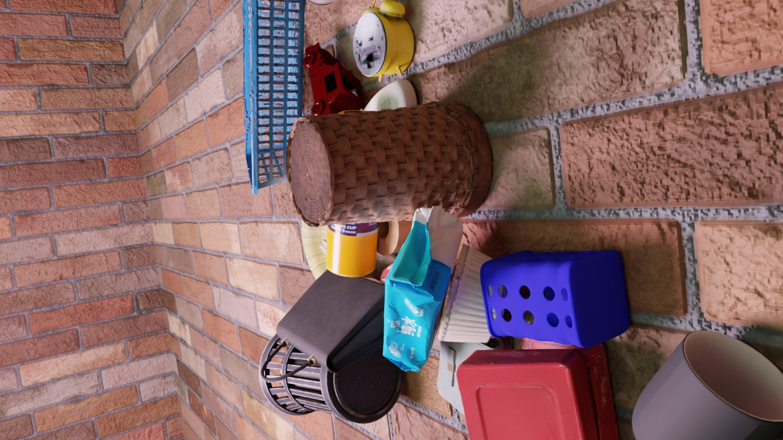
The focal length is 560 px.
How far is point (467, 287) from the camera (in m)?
0.614
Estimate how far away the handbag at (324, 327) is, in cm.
81.4
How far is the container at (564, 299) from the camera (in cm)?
55.8
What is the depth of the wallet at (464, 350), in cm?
71.6
